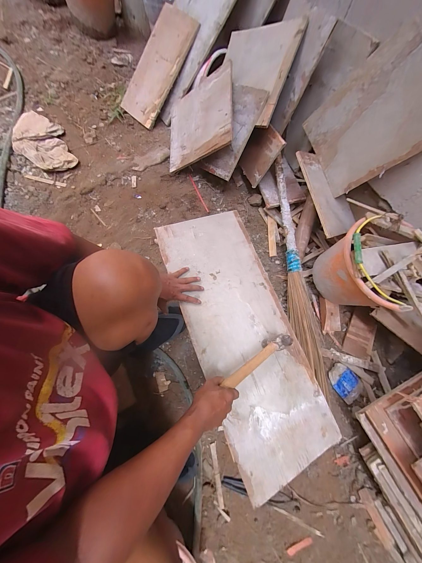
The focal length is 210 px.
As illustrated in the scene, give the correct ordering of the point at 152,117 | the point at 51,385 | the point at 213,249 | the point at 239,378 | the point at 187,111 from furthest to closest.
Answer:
the point at 152,117 → the point at 187,111 → the point at 213,249 → the point at 239,378 → the point at 51,385

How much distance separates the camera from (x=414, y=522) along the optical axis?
538 millimetres

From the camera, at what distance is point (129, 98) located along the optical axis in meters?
1.045

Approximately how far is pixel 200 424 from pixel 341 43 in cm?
108.7

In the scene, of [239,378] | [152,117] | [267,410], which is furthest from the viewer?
[152,117]

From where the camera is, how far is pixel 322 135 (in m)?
0.753

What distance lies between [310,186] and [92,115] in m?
1.157

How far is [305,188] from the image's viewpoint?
0.918 m

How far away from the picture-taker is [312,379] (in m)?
0.641

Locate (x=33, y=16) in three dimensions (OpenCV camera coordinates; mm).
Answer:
(-1136, -1701, 1317)

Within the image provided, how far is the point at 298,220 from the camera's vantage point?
889 mm

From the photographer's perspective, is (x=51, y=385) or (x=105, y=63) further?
(x=105, y=63)

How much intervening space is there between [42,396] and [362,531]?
975mm

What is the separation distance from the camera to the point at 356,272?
54.3cm

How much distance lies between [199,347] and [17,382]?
427 millimetres

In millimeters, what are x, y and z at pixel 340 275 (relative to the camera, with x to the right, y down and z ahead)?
(393, -19, 624)

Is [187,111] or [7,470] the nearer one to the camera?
[7,470]

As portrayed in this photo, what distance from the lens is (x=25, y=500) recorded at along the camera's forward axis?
19.7 cm

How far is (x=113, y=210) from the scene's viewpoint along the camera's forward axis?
887 mm

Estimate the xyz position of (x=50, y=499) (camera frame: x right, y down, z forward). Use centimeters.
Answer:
(-17.2, 23.3, 22.0)

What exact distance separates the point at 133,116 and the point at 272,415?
1472 mm

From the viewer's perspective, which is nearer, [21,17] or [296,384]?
[296,384]

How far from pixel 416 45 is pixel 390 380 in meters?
0.991
